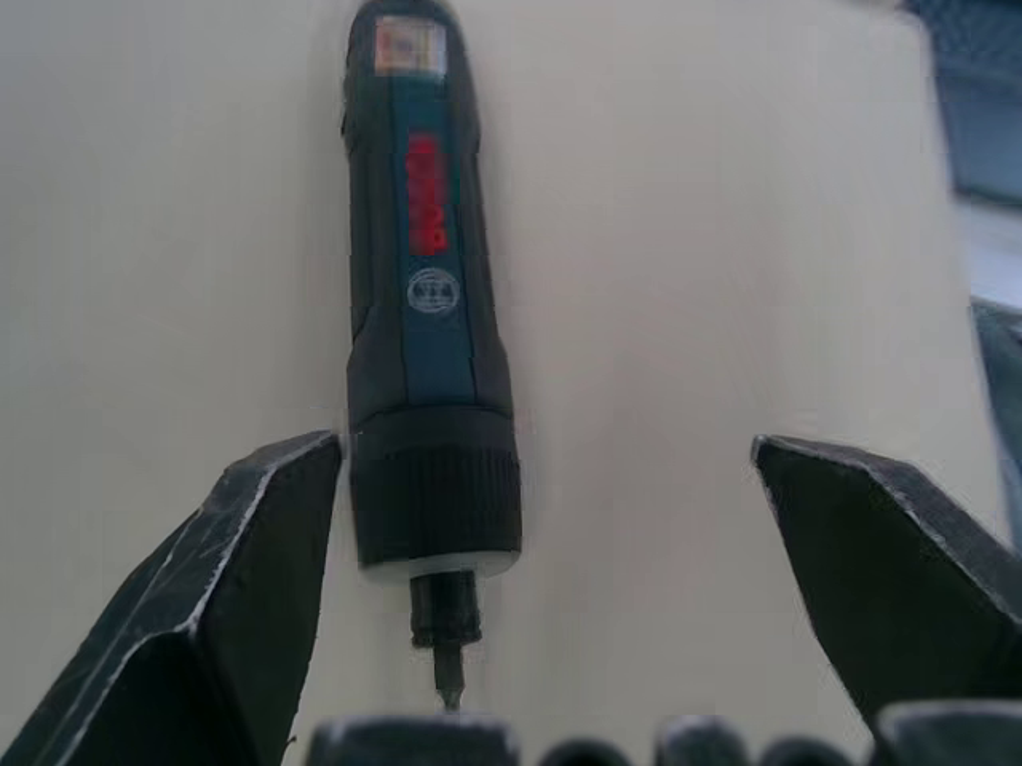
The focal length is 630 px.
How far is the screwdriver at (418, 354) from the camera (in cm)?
14.9
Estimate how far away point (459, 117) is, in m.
0.174
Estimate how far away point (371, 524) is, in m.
0.135
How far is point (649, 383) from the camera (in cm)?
17.9
